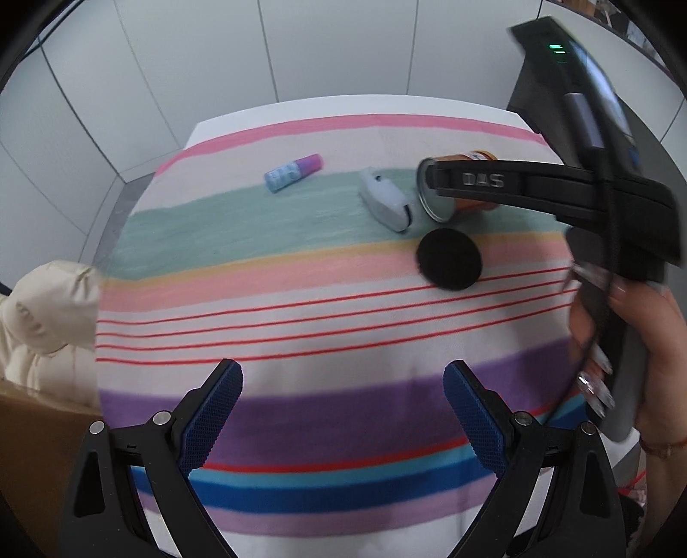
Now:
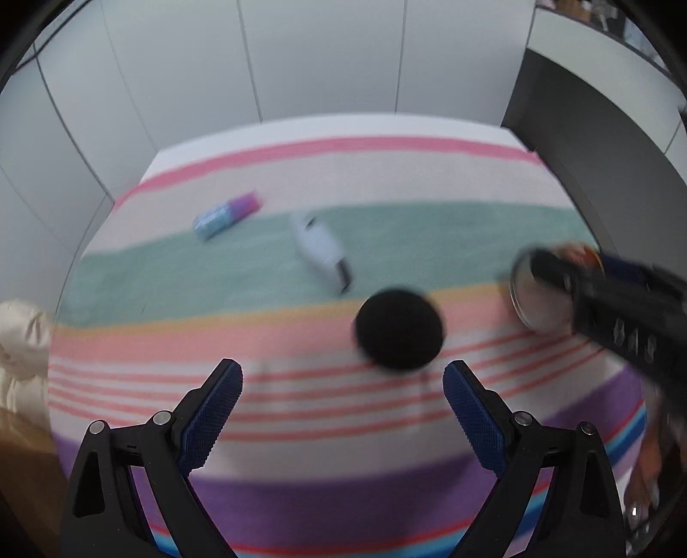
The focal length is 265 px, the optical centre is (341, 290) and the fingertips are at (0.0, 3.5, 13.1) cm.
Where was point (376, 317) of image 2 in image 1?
[432, 250]
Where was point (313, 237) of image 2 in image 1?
[383, 187]
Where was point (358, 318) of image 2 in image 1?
[418, 250]
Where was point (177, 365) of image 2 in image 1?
[256, 298]
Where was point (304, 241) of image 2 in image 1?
[374, 190]
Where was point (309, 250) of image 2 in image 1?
[378, 198]
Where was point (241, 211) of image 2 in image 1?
[307, 169]
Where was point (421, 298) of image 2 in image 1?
[466, 236]
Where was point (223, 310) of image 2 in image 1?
[301, 248]
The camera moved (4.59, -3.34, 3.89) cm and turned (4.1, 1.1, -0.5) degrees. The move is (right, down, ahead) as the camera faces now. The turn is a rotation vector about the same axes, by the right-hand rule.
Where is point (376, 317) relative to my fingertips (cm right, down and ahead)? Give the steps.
In image 1: (432, 250)
Lens distortion: too large to triangulate
Depth by eye ≈ 15.4 cm
Right of the camera = (x - centre x) × depth / focal length = (376 - 341) × 15.4 / 265 = 2.0 cm
Down from the camera = (y - centre y) × depth / focal length = (317 - 290) × 15.4 / 265 = 1.6 cm
Offset = (right, down, depth) - fingertips = (2.0, 1.6, 15.4) - (0.0, 3.5, 13.1) = (2.0, -1.9, 2.3) cm
Would the fingertips close on that exact spot? no
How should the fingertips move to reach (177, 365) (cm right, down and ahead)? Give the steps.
In image 1: (256, 298)
Lens distortion: too large to triangulate
Depth by eye ≈ 14.8 cm
Right of the camera ≈ -11.0 cm
Down from the camera ≈ 5.0 cm
Offset = (right, down, depth) - fingertips = (-11.0, 5.0, 14.8) - (0.0, 3.5, 13.1) = (-11.0, 1.5, 1.7) cm
Would the fingertips close on that exact spot? no
